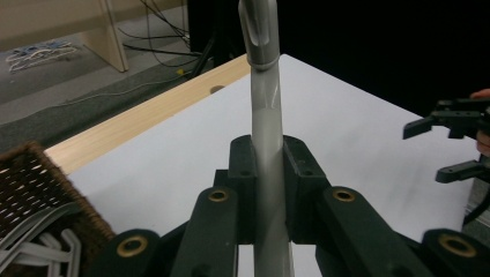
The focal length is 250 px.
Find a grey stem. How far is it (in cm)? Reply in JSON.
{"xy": [266, 109], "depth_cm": 11.6}
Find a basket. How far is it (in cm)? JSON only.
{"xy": [35, 185], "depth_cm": 29.4}
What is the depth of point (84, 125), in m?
1.343
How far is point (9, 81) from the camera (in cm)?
151.4
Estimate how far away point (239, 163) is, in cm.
8.6
